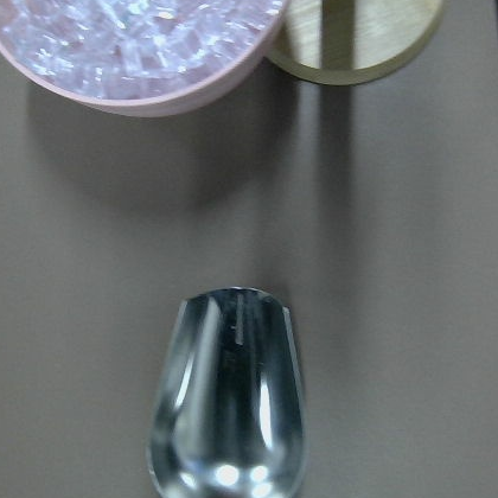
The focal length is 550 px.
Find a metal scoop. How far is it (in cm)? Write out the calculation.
Location: (225, 406)
Edges: (153, 414), (302, 414)
Apparent size = 302 - 153 = 149 px
Real size ~ 9.5 cm
Depth = focal length * real size / apparent size = 550 * 9.5 / 149 = 35.1 cm
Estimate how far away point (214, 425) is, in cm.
34.3
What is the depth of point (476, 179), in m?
0.38
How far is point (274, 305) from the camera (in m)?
0.37
